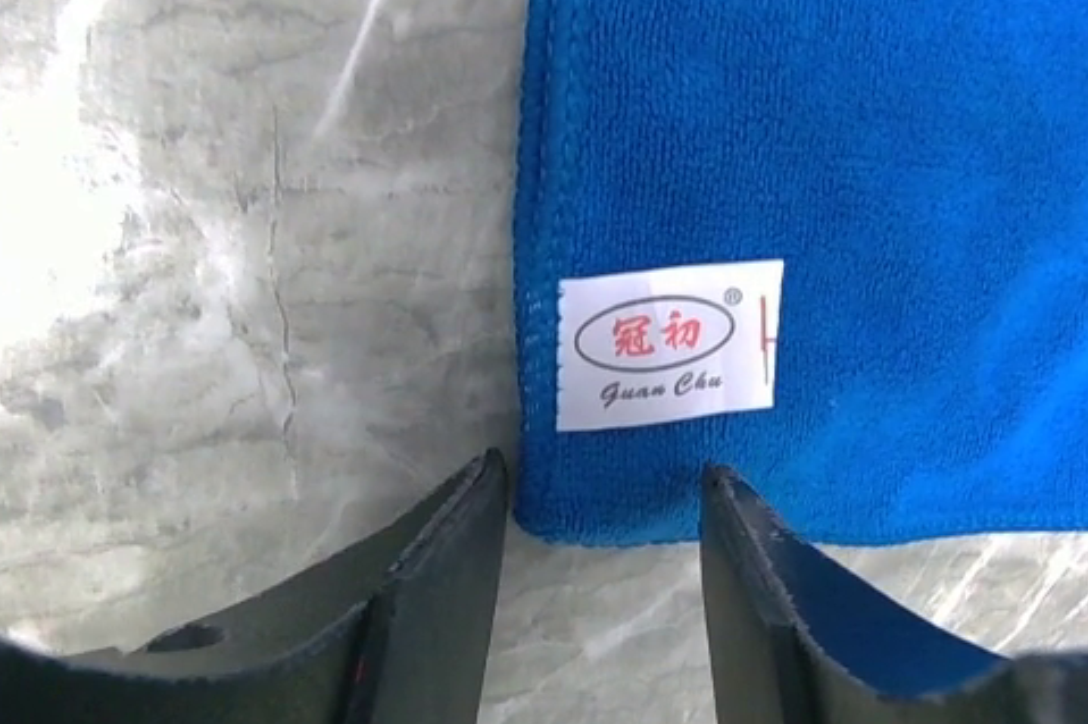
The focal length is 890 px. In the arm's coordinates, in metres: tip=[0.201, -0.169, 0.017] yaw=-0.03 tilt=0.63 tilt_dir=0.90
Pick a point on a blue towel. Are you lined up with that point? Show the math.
Blue towel: at (1000, 164)
Spot straight below the gripper: (590, 467)
Error right in the image ~ 0.078 m
Error up in the image ~ 0.048 m
Image right, in the arm's axes = (cos(yaw), sin(yaw)) = (cos(-0.03), sin(-0.03)) = (1.000, -0.030)
Image up, in the arm's axes = (-sin(yaw), cos(yaw)) = (0.030, 1.000)
Move = error right * image right + error up * image up = 0.078 * (1.000, -0.030) + 0.048 * (0.030, 1.000) = (0.079, 0.046) m
New position = tip + move = (0.201, -0.169) + (0.079, 0.046) = (0.280, -0.123) m
Length of the move = sqrt(0.079**2 + 0.046**2) = 0.091 m
Lined up (within 0.02 m)? 0.091 >= 0.02, so no
